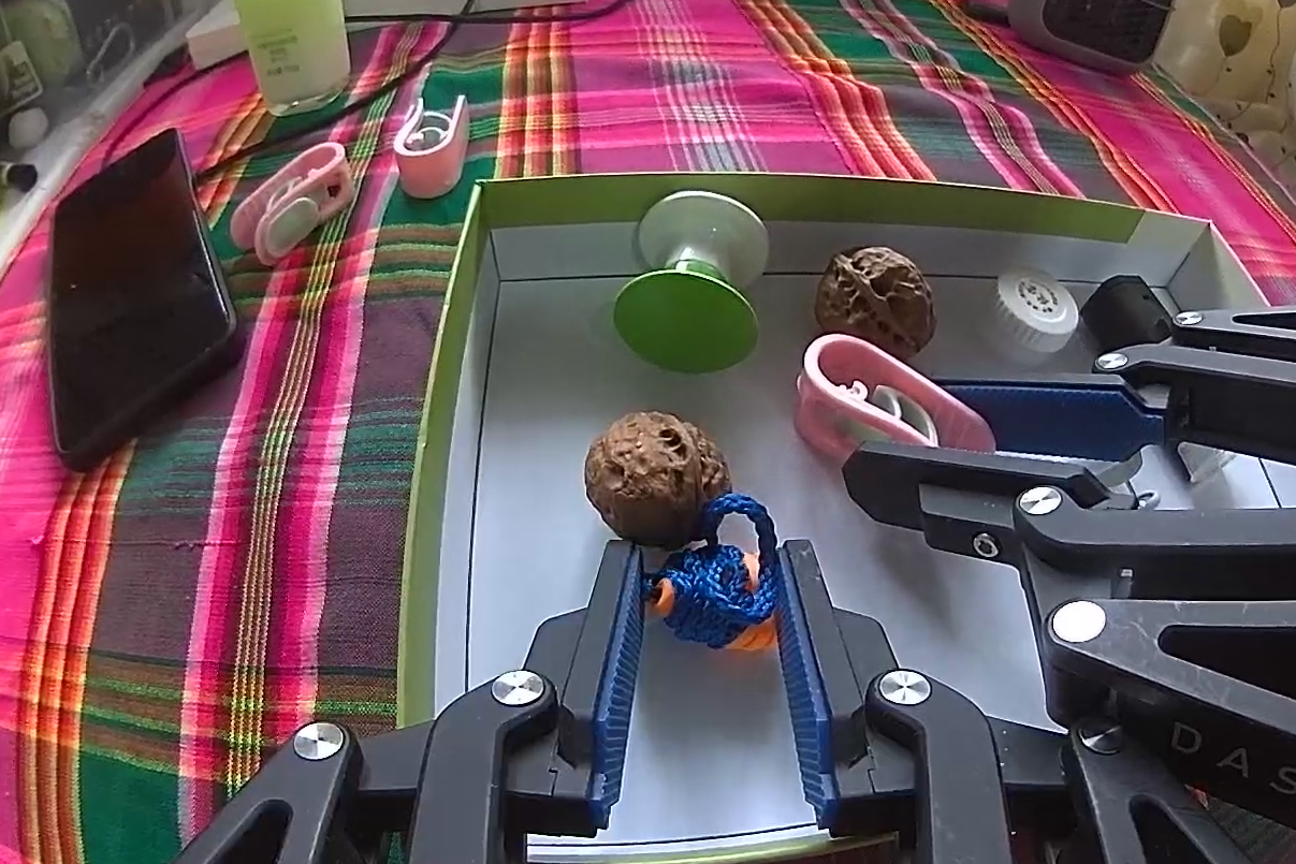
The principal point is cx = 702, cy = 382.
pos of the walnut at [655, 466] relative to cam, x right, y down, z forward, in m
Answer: [-0.010, 0.014, 0.123]
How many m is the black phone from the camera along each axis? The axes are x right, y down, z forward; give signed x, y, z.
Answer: [-0.175, -0.021, 0.149]
